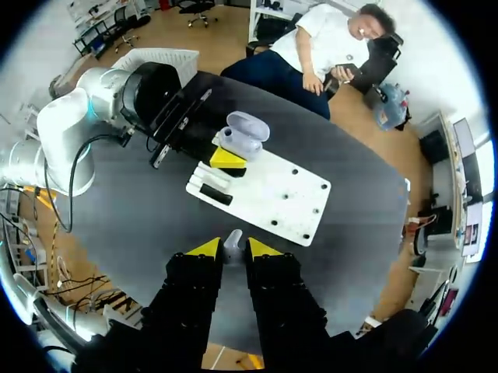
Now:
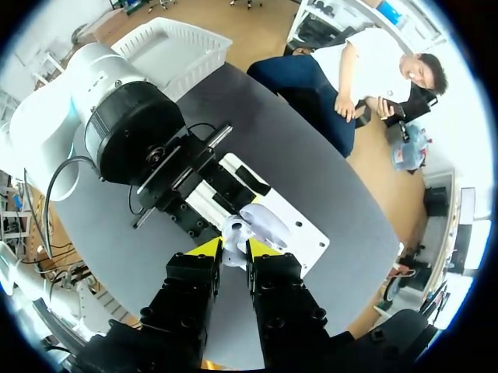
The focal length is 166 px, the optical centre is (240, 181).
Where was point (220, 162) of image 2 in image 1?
[213, 141]
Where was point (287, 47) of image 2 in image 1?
[247, 48]
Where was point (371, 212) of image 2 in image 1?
[361, 153]
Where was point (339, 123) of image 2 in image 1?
[312, 98]
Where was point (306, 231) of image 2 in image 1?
[304, 178]
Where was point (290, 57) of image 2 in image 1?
[253, 57]
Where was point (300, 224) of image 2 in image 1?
[296, 172]
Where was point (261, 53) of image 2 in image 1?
[228, 62]
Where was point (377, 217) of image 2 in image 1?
[370, 157]
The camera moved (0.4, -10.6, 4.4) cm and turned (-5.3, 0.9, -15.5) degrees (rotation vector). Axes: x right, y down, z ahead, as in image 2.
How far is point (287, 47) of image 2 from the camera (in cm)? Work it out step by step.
Match in image 1: (247, 48)
Lens distortion: too large to triangulate
Depth by eye ≈ 62.6 cm
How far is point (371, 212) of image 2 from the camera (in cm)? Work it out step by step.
Match in image 1: (361, 153)
Lens distortion: too large to triangulate
Depth by eye ≈ 34.4 cm
